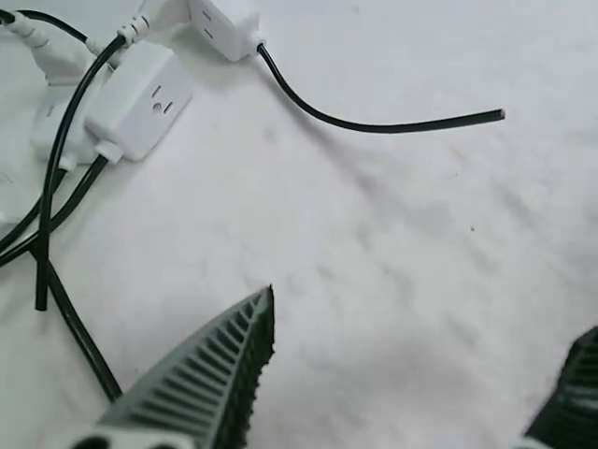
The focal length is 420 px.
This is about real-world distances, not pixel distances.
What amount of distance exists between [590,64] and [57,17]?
0.274 m

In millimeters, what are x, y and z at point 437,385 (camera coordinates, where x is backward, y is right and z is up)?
(-153, 53, -60)

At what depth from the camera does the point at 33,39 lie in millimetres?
174

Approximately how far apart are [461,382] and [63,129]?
0.613 feet

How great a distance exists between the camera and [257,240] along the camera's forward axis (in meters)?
0.179

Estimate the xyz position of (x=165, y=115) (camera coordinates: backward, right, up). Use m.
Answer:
(-0.197, -0.057, 0.048)

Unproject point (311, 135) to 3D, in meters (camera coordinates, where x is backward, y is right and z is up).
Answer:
(-0.195, 0.010, 0.039)

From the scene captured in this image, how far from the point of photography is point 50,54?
0.181m

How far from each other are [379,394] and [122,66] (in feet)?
0.567

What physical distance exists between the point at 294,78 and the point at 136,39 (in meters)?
0.074

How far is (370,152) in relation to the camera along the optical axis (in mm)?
189

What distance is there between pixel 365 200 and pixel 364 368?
0.222 feet

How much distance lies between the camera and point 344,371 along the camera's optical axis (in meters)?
0.158

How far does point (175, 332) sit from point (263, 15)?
0.159 m

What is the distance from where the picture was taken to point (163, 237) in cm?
18.4

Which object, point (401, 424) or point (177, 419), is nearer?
point (177, 419)

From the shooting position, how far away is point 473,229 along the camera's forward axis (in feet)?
0.566

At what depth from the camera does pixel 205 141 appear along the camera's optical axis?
0.649 ft

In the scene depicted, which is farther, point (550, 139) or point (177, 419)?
point (550, 139)

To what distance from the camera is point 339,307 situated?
166 millimetres
